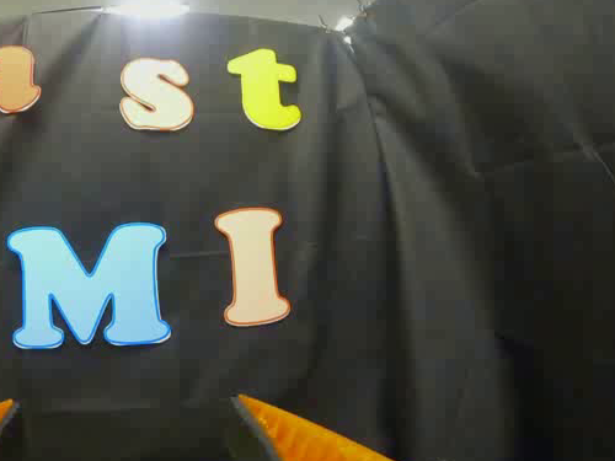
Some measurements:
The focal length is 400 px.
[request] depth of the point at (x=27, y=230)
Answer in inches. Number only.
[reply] 27
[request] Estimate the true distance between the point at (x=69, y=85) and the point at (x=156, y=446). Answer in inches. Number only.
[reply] 41
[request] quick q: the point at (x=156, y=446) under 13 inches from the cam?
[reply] no
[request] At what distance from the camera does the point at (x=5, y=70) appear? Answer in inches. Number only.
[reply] 28
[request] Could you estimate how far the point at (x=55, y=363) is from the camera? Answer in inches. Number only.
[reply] 26
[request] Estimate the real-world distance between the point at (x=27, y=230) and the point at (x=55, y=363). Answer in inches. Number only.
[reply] 14
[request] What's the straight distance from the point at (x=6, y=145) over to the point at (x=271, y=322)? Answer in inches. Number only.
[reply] 31
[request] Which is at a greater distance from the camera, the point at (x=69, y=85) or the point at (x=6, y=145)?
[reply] point at (x=69, y=85)
